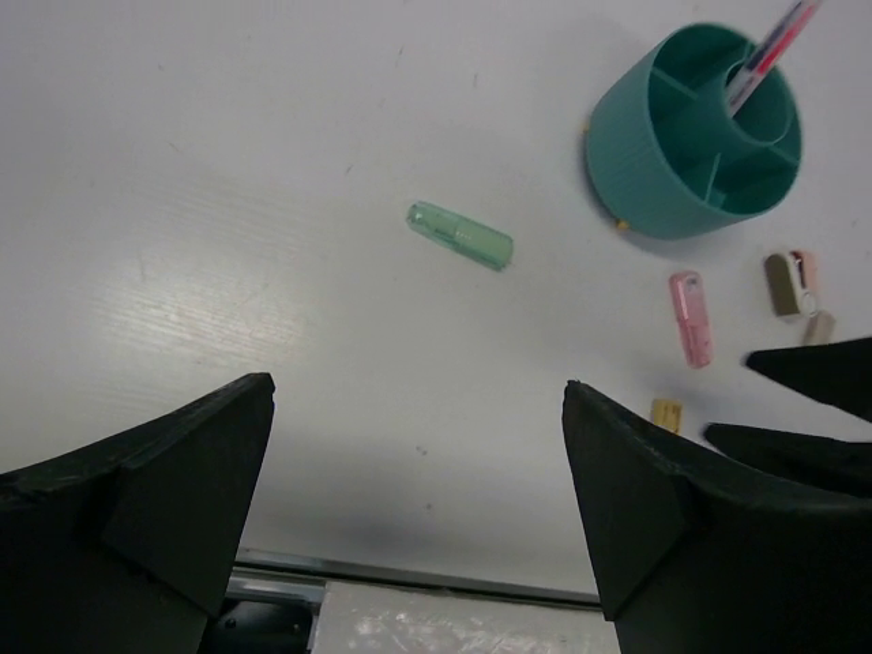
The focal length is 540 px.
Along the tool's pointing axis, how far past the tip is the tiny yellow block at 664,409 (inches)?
Roughly 6.0 in ahead of the tips.

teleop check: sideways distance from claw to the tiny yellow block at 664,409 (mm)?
195 mm right, more or less.

